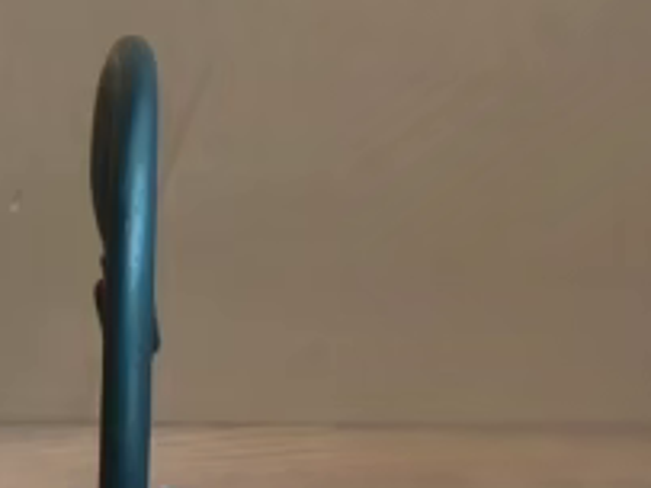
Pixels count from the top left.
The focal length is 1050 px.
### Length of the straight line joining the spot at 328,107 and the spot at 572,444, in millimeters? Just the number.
513

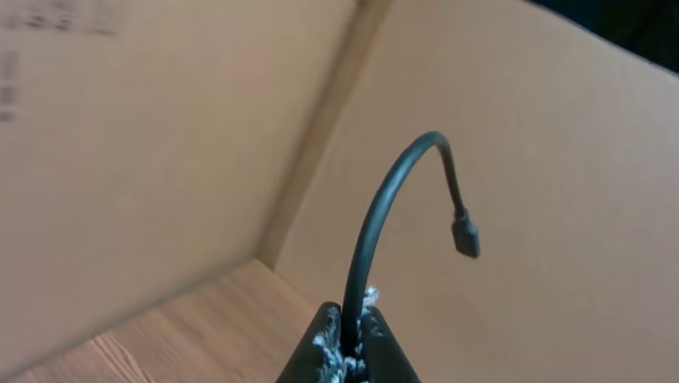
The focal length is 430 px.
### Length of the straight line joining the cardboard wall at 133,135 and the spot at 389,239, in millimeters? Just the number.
514

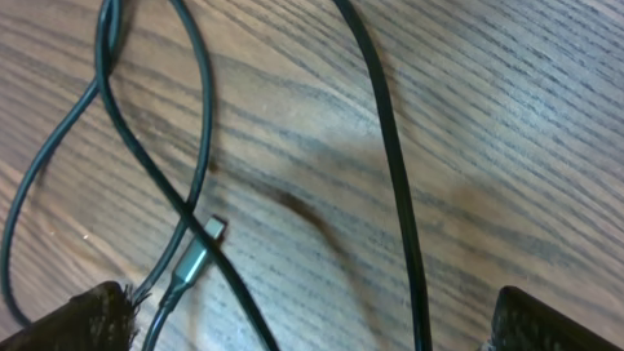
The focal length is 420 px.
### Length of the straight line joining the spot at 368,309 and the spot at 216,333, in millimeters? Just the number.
73

